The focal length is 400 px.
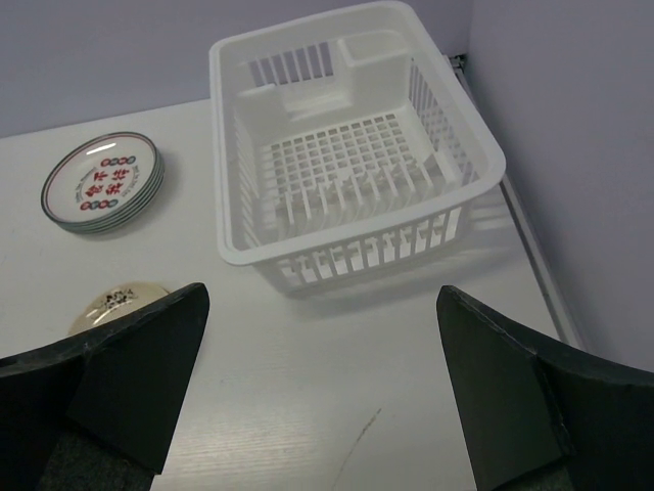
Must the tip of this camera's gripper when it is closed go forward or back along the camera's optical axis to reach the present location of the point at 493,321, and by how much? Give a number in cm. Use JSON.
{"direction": "back", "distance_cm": 4.6}

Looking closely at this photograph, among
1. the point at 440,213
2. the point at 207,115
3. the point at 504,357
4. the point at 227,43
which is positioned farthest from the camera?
the point at 207,115

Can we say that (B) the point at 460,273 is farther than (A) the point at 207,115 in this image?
No

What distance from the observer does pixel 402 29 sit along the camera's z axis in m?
0.596

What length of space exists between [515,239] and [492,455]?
18.76 inches

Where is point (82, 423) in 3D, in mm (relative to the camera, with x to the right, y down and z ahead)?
(-50, 35, 77)

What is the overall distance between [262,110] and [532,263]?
0.454 meters

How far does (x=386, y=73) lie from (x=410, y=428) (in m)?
0.487

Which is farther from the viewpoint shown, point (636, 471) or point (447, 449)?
point (447, 449)

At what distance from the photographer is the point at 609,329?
42.9 cm

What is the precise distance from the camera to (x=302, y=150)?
0.653 metres

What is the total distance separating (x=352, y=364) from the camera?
0.473 metres

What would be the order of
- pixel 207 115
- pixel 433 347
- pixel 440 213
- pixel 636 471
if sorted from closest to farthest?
pixel 636 471, pixel 440 213, pixel 433 347, pixel 207 115

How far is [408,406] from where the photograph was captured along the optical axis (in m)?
0.439

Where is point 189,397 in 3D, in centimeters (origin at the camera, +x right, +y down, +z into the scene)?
(-17.7, 18.6, 48.0)

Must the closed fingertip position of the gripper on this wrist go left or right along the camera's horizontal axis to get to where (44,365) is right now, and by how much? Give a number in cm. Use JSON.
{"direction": "left", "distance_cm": 4.8}

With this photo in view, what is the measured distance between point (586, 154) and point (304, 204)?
0.361 meters

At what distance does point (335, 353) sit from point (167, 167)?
0.454m

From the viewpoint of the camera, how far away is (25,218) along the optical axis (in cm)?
68.8

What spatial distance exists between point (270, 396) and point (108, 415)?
1.336 ft

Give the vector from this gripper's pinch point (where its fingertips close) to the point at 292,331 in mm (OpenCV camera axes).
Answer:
(-49, 93, 356)

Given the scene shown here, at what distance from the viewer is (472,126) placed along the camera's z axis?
440 millimetres

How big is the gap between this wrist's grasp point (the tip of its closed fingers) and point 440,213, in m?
0.276

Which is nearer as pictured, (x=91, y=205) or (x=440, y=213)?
(x=440, y=213)

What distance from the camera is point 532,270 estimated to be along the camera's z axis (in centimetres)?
51.3

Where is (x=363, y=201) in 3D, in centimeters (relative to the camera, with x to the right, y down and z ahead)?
(3.9, -6.0, 58.3)

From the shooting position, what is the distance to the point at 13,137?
0.821m
